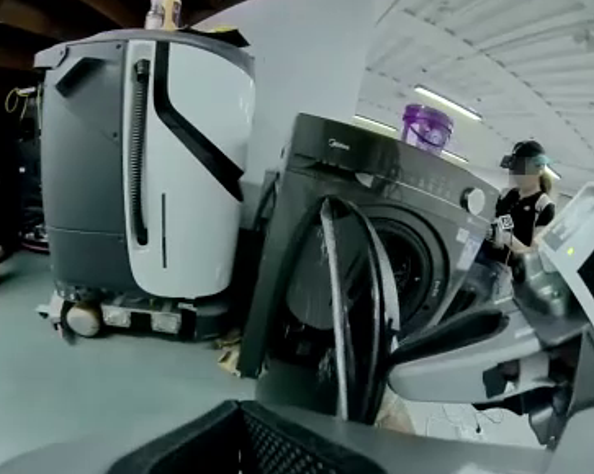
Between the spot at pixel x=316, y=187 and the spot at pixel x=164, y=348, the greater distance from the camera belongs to the spot at pixel x=164, y=348.
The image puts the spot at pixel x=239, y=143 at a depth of 73 centimeters.
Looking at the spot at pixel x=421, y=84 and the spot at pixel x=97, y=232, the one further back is the spot at pixel x=421, y=84.
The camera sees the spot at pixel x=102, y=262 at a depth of 62 centimeters.
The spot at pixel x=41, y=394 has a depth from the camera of 43 centimeters.
